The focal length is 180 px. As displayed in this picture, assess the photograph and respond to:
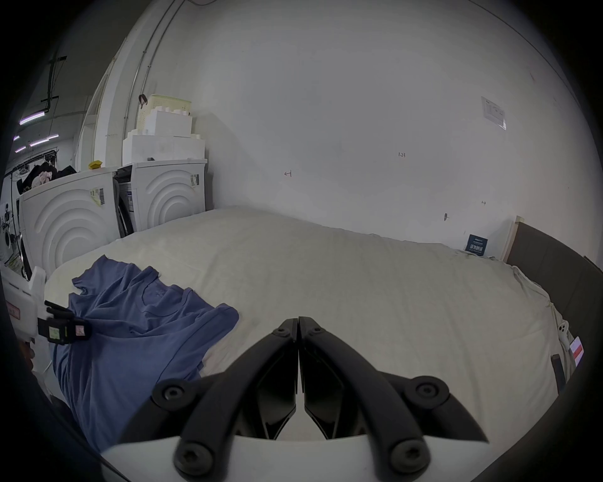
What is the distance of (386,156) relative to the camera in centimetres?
82.3

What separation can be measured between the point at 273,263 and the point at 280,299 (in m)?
0.160

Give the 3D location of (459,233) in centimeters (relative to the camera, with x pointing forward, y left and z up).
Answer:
(80.1, -95.4, 5.1)

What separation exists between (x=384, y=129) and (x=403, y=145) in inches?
5.29

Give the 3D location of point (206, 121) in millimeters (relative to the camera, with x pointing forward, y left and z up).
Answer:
(1062, 747, 944)

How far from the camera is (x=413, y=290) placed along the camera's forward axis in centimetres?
42.8

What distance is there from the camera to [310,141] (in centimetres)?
91.7

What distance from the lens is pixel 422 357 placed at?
0.757 ft

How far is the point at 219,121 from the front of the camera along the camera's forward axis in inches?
40.74

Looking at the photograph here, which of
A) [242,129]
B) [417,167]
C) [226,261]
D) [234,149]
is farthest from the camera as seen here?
[234,149]

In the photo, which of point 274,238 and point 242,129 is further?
point 242,129

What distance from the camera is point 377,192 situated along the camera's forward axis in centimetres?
90.2

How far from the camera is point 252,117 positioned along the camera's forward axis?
96.1cm

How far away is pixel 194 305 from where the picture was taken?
1.000 ft

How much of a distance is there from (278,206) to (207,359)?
984mm

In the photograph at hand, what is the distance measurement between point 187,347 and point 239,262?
29.7 cm

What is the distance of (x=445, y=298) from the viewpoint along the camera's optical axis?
15.36 inches

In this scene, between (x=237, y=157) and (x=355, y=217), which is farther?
(x=237, y=157)

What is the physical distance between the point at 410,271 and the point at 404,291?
0.144 metres

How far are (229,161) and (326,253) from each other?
98.9 cm

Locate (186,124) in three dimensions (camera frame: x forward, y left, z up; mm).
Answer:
(840, 747, 762)

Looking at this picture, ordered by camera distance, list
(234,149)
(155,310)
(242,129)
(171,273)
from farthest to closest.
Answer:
1. (234,149)
2. (242,129)
3. (171,273)
4. (155,310)
